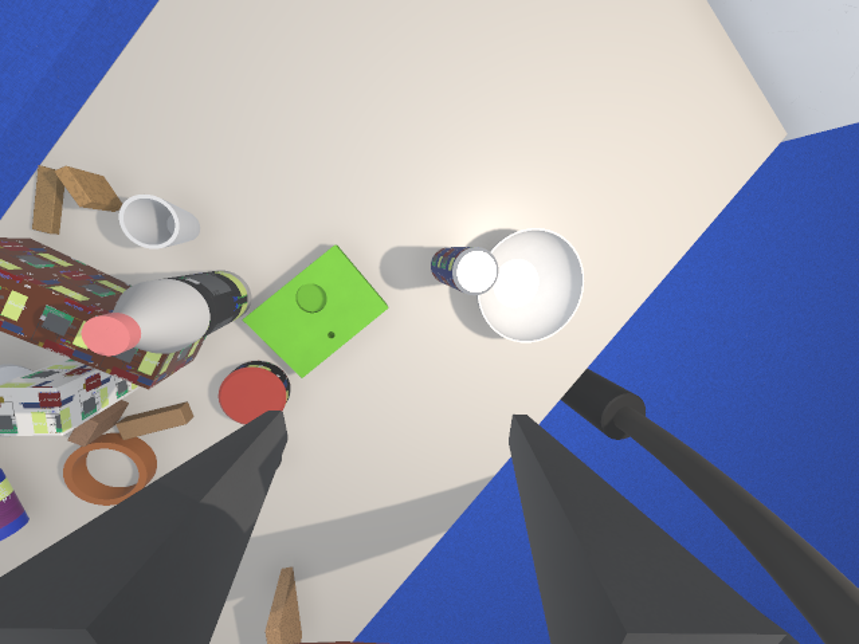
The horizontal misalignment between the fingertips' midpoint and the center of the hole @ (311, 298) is 3.2 inches.
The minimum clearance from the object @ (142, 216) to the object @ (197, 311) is 1.3 inches.
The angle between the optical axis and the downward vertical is 16°.
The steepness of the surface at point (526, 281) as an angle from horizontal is 0°.
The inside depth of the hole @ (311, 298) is 0.4 inches.
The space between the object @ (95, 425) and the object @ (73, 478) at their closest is 0.5 inches.
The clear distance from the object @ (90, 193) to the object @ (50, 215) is 1.0 inches.
